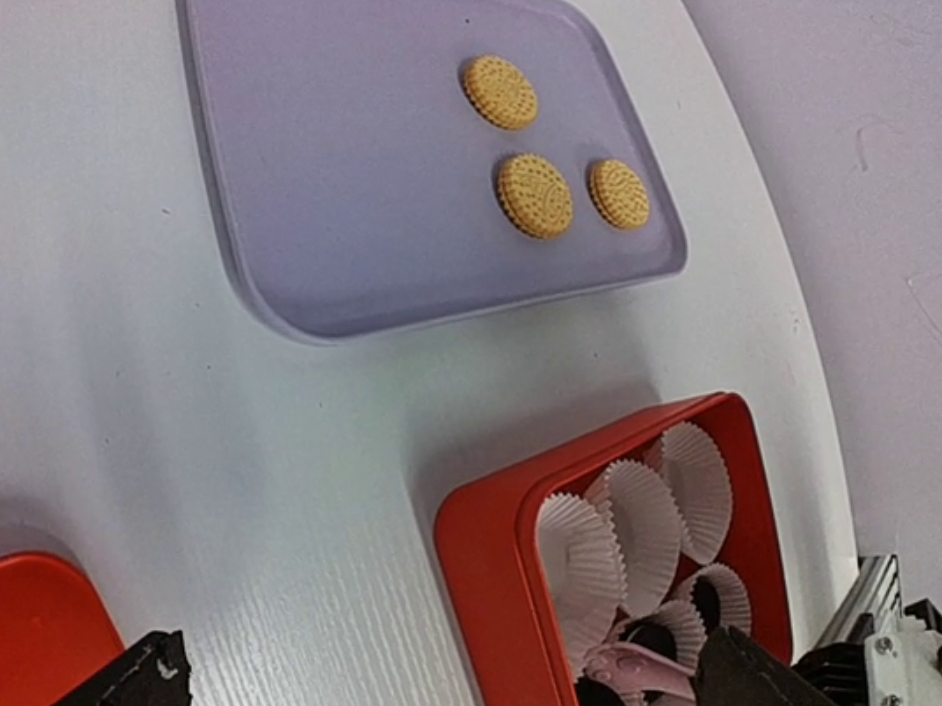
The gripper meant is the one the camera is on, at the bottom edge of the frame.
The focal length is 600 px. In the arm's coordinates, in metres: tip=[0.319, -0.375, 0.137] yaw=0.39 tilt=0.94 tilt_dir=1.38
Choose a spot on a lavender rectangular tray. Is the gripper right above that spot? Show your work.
Lavender rectangular tray: at (340, 167)
Spot straight below the gripper: (228, 601)
Error right in the picture ~ 0.030 m
Error up in the picture ~ 0.182 m
Picture right, in the arm's axes = (cos(yaw), sin(yaw)) = (cos(0.39), sin(0.39)) = (0.925, 0.380)
Picture up, in the arm's axes = (-sin(yaw), cos(yaw)) = (-0.380, 0.925)
Move = error right * picture right + error up * picture up = 0.030 * (0.925, 0.380) + 0.182 * (-0.380, 0.925) = (-0.041, 0.180) m
Target = tip + move = (0.319, -0.375) + (-0.041, 0.180) = (0.278, -0.195) m
Length of the move = sqrt((-0.041)**2 + 0.180**2) = 0.185 m
Lined up (within 0.02 m)? 0.185 >= 0.02, so no
